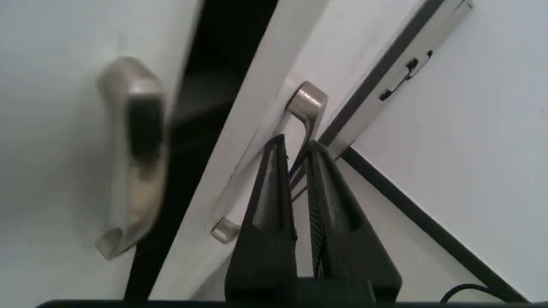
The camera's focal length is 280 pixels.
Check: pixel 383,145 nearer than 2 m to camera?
Yes.

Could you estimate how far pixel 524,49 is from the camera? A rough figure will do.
~0.77 m.

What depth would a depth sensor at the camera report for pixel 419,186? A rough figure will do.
~1.02 m.

